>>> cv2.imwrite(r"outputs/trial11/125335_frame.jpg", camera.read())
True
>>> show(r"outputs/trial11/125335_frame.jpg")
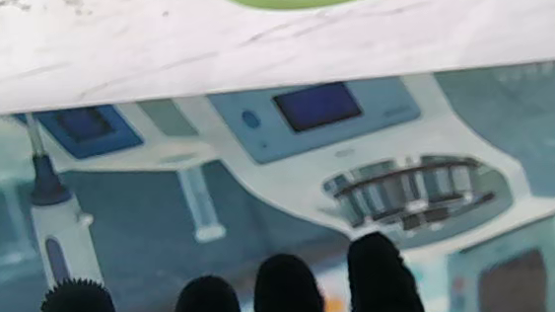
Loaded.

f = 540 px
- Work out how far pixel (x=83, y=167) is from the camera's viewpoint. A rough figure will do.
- About 0.65 m.
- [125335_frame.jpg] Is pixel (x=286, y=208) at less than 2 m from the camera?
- Yep
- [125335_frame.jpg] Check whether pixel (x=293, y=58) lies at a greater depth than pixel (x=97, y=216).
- Nope
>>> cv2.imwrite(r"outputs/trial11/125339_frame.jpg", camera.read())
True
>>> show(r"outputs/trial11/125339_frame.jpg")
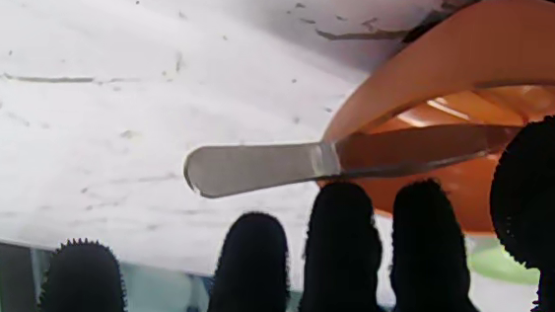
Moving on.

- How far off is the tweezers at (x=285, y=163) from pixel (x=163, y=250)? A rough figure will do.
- It comes to 0.34 m.
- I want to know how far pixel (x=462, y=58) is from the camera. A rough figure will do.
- Maybe 0.11 m.
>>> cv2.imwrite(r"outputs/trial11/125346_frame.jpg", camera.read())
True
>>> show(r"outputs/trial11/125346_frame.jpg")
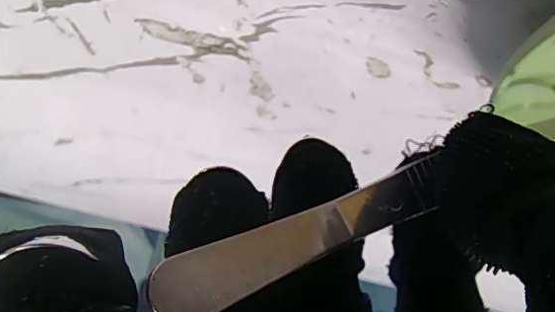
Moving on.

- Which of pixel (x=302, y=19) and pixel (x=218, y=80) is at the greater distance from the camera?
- It would be pixel (x=218, y=80).
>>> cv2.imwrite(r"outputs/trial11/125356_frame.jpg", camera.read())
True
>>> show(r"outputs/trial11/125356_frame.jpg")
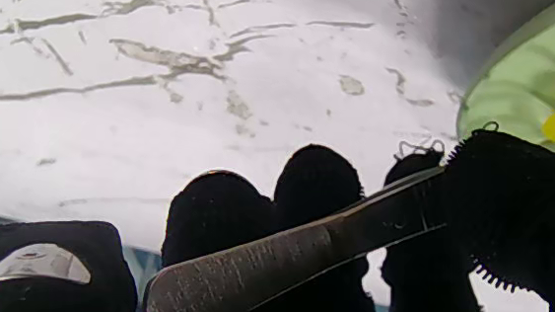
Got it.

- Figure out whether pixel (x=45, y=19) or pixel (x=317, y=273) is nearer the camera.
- Pixel (x=317, y=273) is the nearer one.
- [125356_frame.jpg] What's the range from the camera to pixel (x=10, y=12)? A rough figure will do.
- I'd estimate 0.17 m.
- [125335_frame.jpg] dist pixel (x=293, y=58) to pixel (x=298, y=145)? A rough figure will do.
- That's roughly 0.35 m.
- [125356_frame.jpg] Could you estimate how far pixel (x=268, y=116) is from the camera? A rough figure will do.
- Maybe 0.19 m.
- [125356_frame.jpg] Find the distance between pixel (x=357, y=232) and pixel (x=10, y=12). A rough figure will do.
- About 0.13 m apart.
